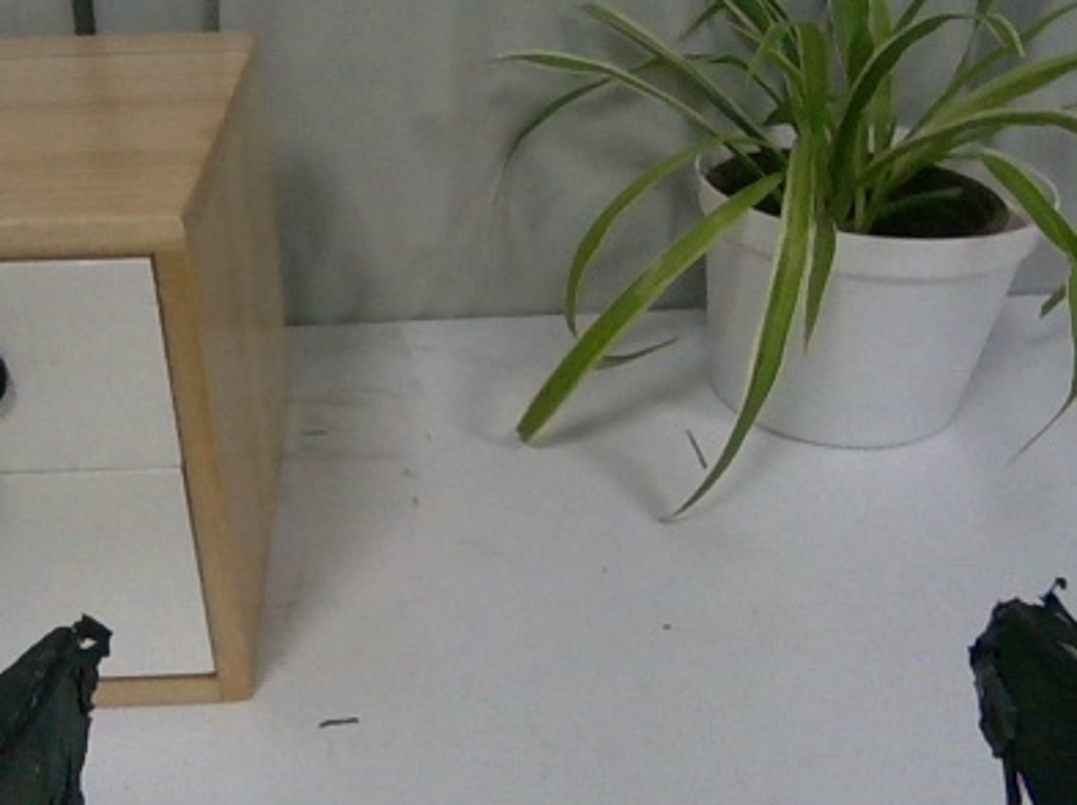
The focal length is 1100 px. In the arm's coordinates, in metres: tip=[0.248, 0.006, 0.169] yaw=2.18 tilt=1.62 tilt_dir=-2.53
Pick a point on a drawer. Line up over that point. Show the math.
Drawer: at (75, 343)
Going straight down, the gripper lands: below the image
Gap right in the image ≈ -0.115 m
Gap up in the image ≈ 0.235 m
Image right, in the arm's axes = (cos(yaw), sin(yaw)) = (cos(2.18), sin(2.18)) = (-0.572, 0.820)
Image up, in the arm's axes = (-sin(yaw), cos(yaw)) = (-0.820, -0.572)
Move = gap right * image right + gap up * image up = -0.115 * (-0.572, 0.820) + 0.235 * (-0.820, -0.572) = (-0.127, -0.229) m
Target = tip + move = (0.248, 0.006) + (-0.127, -0.229) = (0.121, -0.223) m
Length of the move = sqrt((-0.127)^2 + (-0.229)^2) = 0.262 m
Lined up before moving (within 0.02 m)? 0.262 >= 0.02, so no
